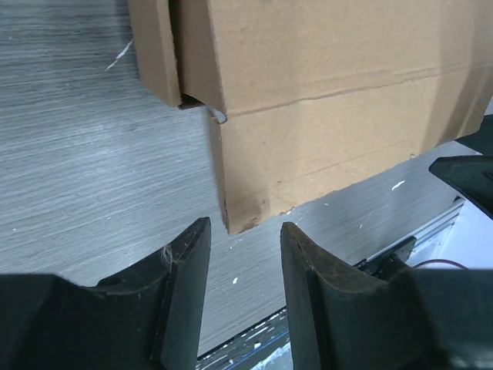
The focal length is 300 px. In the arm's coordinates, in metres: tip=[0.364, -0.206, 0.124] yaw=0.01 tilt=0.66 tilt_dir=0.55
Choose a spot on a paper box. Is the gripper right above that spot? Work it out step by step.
Paper box: pixel (323, 92)
Going straight down, the gripper lands at: (242, 220)
Gap right in the image: about 0.045 m
Gap up in the image: about 0.057 m
Image right, in the arm's axes = (cos(yaw), sin(yaw)) = (cos(0.01), sin(0.01)) = (1.000, 0.010)
Image up, in the arm's axes = (-sin(yaw), cos(yaw)) = (-0.010, 1.000)
Move = gap right * image right + gap up * image up = 0.045 * (1.000, 0.010) + 0.057 * (-0.010, 1.000) = (0.044, 0.057) m
Goal = tip + move = (0.364, -0.206) + (0.044, 0.057) = (0.408, -0.149) m
Distance to move = sqrt(0.044^2 + 0.057^2) = 0.072 m
Lined up (within 0.02 m)? 0.072 >= 0.02, so no
